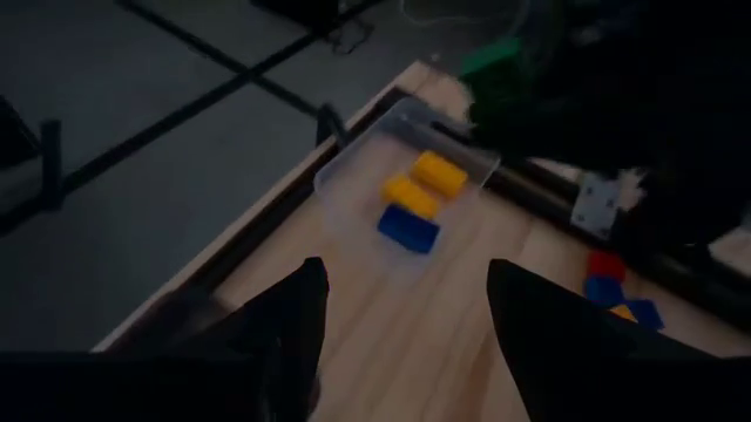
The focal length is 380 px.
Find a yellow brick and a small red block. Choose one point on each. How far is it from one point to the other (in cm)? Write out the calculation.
Yellow brick: pixel (434, 170), depth ≈ 47.1 cm
Small red block: pixel (606, 264), depth ≈ 44.1 cm
Offset across the image ≈ 22.7 cm
Depth offset = 47.1 − 44.1 = 3.0 cm
Distance = √(offset across the image² + depth offset²) = √(22.7² + 3.0²) = 22.9 cm
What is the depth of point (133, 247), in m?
1.26
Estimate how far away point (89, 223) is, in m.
1.28
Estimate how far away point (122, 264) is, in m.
1.22
